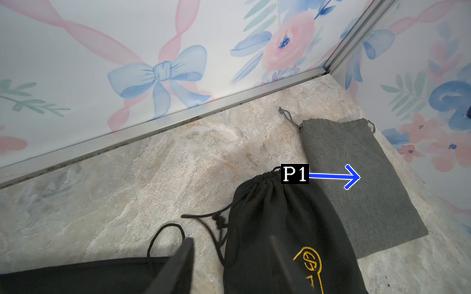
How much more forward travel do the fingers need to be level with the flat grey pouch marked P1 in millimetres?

197

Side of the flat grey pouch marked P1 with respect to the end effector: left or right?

right

